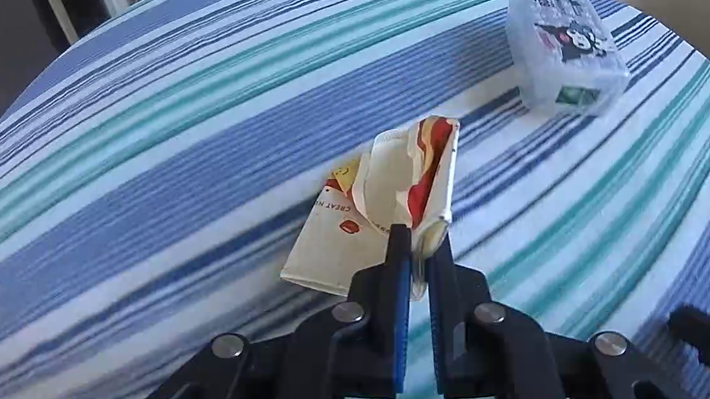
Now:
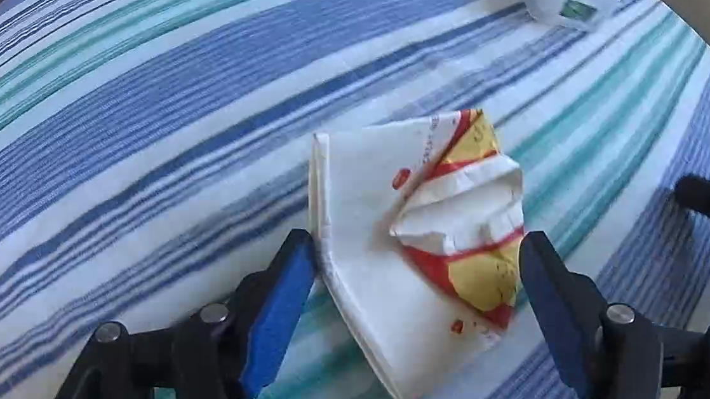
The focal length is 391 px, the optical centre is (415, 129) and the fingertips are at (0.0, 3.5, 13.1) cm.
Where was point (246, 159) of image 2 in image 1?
[202, 291]
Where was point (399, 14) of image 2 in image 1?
[367, 123]
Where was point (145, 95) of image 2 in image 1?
[120, 221]
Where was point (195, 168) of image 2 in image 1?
[159, 298]
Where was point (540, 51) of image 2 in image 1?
[526, 155]
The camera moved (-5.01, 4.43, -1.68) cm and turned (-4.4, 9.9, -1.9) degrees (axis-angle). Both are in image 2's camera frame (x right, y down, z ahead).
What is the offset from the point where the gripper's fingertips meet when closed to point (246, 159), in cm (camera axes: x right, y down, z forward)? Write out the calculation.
Match in image 1: (202, 291)
Lens distortion: too large to triangulate
Depth by eye ≈ 13.9 cm
Right of the camera ≈ -6.5 cm
Down from the camera ≈ 1.1 cm
From the fingertips = (right, down, depth) - fingertips = (-6.5, 1.1, 13.9) - (0.0, 3.5, 13.1) = (-6.5, -2.4, 0.8) cm
Is that point where the fingertips would close? no
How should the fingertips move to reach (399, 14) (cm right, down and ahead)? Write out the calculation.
Match in image 1: (367, 123)
Lens distortion: small
Corrected for the turn = (367, 123) rotated by (4.4, -9.9, 1.9) degrees = (297, 89)
Disparity in x = 297 - 399 = -102 px
Pixels from centre = 297 - 415 = -118 px
Depth = (focal length · move right - pixels from centre · move ahead) / disparity = (391 · (-5.01) - (-118) · (-1.68)) / (-102) = (-1958.91 - 198.24) / (-102) = -2157.15 / (-102) = 21.1 cm
Right of the camera ≈ -0.9 cm
Down from the camera ≈ -6.4 cm
From the fingertips = (right, down, depth) - fingertips = (-0.9, -6.4, 21.1) - (0.0, 3.5, 13.1) = (-0.9, -9.9, 8.0) cm
Is that point where the fingertips would close? no
